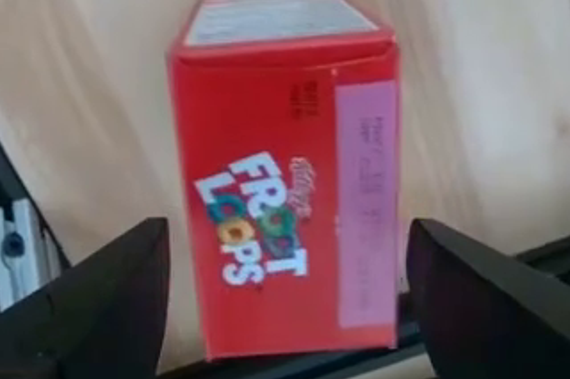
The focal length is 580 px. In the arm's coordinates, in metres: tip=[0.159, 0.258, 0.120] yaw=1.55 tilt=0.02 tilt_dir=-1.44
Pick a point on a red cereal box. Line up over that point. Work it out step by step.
Red cereal box: pixel (284, 169)
Where the gripper would land: (289, 226)
Offset right in the picture ≈ -0.001 m
Offset up in the picture ≈ 0.013 m
Picture right, in the arm's axes = (cos(yaw), sin(yaw)) = (cos(1.55), sin(1.55)) = (0.021, 1.000)
Picture up, in the arm's axes = (-sin(yaw), cos(yaw)) = (-1.000, 0.021)
Move = offset right × picture right + offset up × picture up = -0.001 × (0.021, 1.000) + 0.013 × (-1.000, 0.021) = (-0.013, -0.001) m
Goal = tip + move = (0.159, 0.258) + (-0.013, -0.001) = (0.146, 0.257) m
Distance to move = √((-0.013)² + (-0.001)²) = 0.013 m
Lined up to begin with (within 0.02 m)? 0.013 < 0.02, so yes
